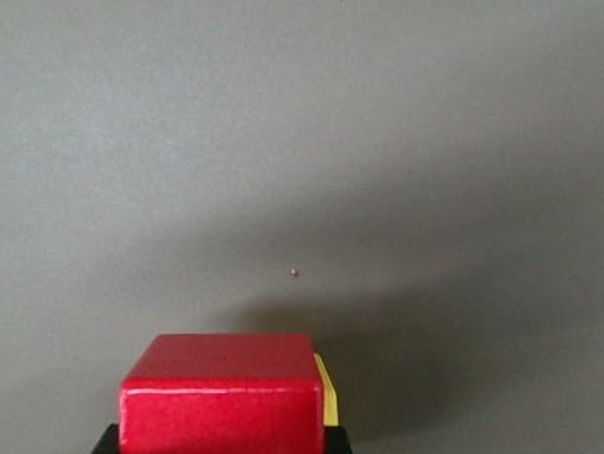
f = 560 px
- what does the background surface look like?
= it's plain and grey, with soft dark shadows across it.
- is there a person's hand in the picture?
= no, there's no hand in view.
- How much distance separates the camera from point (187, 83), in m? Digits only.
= 0.246
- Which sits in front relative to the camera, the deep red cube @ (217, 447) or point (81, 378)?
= deep red cube @ (217, 447)
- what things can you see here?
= a red block, a bit of something yellow, black parts at the bottom edge, a tiny speck, a grey surface
